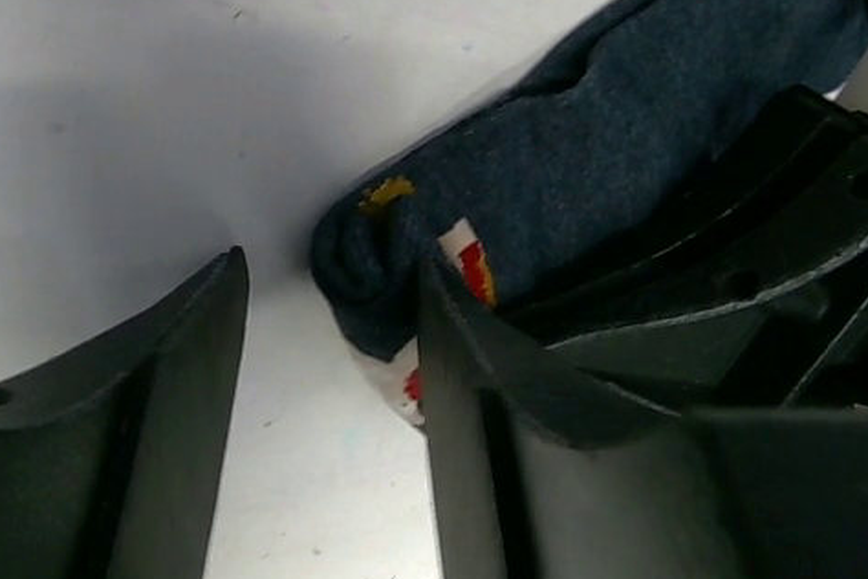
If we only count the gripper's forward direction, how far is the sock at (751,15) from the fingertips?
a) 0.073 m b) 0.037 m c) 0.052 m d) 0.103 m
a
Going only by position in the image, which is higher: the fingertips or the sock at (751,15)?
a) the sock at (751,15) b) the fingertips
a
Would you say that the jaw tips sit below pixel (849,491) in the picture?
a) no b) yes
a
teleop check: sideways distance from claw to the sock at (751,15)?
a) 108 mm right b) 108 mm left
a
